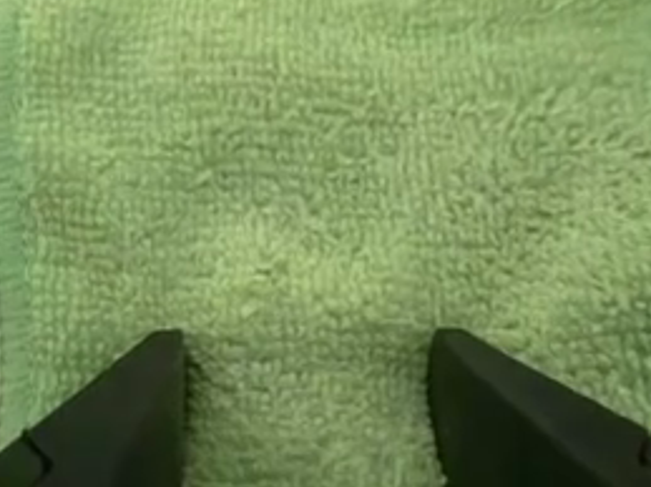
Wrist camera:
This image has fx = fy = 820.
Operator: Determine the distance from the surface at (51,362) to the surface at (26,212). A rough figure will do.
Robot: 2cm
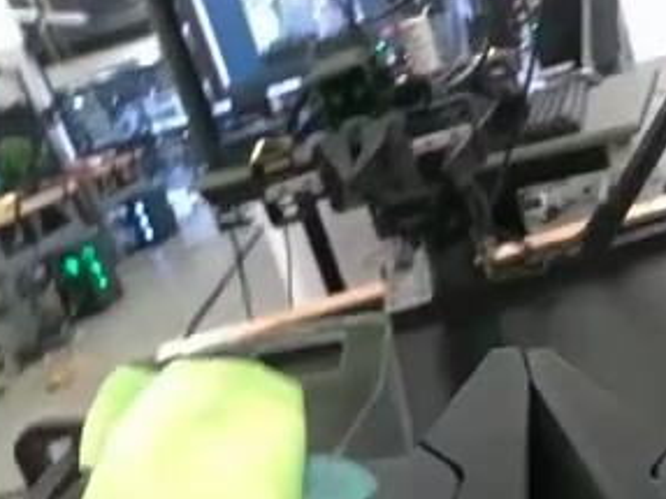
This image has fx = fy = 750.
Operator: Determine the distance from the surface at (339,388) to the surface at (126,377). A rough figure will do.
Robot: 14cm
